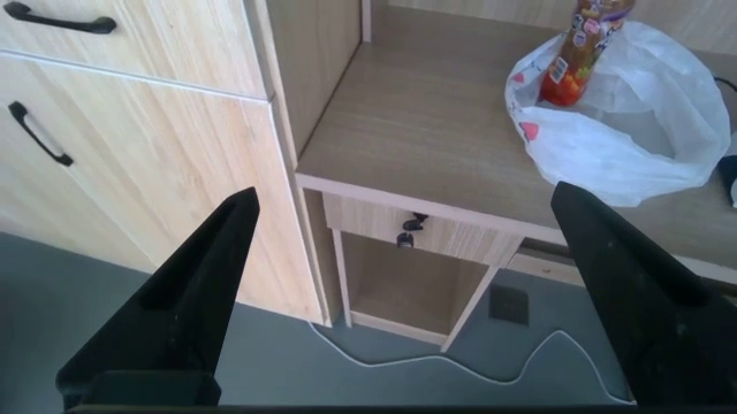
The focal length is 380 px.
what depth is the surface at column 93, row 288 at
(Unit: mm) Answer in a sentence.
From where the picture was taken, the surface at column 93, row 288 is about 1157 mm away.

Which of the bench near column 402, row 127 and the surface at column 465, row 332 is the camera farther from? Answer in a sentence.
For the bench near column 402, row 127 versus the surface at column 465, row 332, the deeper object is the surface at column 465, row 332.

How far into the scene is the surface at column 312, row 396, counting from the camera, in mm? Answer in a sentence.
The estimated depth of the surface at column 312, row 396 from the camera is 994 mm.

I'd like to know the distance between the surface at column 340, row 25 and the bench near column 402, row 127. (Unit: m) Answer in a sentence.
The bench near column 402, row 127 lies at a distance from the surface at column 340, row 25 of about 0.176 m.

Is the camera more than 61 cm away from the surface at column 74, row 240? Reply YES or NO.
YES

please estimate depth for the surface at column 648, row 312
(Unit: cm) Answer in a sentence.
In camera coordinates, the surface at column 648, row 312 has a depth of 8.6 cm.

